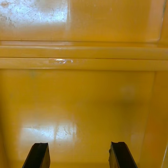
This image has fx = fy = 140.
the yellow bin at column 84, row 106 distance to camera (cm):
26.9
d(the point at column 155, row 17, the yellow bin at column 84, row 106) (cm):
19.5
lens-to-point at column 103, row 151 distance (cm):
30.4
